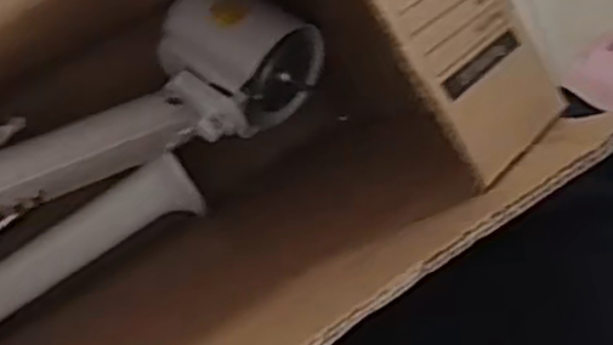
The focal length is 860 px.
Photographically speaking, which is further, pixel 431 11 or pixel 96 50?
pixel 96 50

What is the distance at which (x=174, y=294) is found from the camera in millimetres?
720

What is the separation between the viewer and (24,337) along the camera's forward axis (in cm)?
76.3

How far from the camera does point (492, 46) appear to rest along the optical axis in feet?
1.547

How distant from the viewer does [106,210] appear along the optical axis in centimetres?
83.5

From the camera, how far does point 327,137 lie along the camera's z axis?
86.8 centimetres

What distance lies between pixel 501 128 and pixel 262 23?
0.389m

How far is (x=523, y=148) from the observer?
46.0cm

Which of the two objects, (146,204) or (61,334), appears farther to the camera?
(146,204)

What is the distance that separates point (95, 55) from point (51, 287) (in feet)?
0.756

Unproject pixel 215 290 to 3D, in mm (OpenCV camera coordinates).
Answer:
(-74, 96, 702)

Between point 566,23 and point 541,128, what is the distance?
0.593 meters

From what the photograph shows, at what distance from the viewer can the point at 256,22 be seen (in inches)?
31.37

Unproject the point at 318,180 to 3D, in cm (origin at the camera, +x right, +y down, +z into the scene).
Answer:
(1.2, 0.8, 88.3)

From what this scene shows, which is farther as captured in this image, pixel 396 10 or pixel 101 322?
pixel 101 322

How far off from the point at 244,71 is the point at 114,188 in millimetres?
178

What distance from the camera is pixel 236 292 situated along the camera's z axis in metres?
0.695

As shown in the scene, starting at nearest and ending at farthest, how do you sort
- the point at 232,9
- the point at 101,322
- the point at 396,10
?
the point at 396,10, the point at 101,322, the point at 232,9

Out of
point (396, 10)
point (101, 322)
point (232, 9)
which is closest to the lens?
point (396, 10)

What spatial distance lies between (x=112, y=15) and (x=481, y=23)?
47.0 cm

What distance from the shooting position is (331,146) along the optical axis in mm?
870

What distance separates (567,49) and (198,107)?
0.479 meters

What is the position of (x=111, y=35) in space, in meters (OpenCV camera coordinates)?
(-0.193, -0.135, 0.840)
